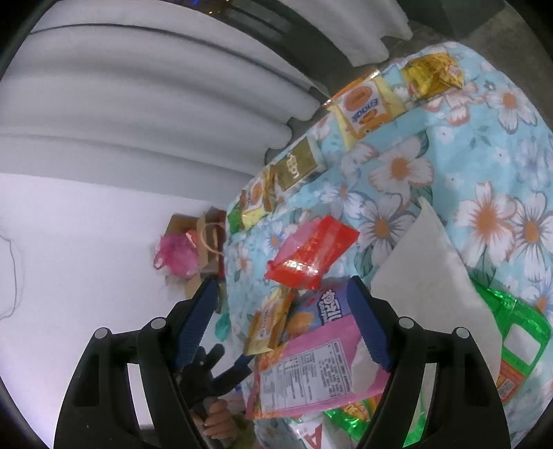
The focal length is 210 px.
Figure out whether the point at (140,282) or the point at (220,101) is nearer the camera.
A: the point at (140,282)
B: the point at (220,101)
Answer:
B
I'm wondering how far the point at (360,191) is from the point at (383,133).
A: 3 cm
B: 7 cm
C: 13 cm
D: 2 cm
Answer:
B
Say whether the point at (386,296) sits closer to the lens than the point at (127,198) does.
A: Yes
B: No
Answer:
A
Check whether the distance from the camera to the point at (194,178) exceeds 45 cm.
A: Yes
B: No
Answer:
A
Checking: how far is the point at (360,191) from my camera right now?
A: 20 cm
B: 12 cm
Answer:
A
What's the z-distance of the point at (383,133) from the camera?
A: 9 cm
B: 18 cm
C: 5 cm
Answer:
B
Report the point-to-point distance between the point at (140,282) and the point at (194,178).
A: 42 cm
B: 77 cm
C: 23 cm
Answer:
B
